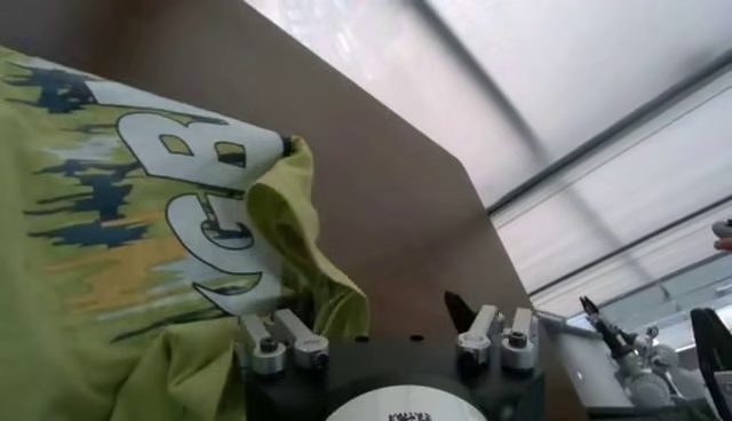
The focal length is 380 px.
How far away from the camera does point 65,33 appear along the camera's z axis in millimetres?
345
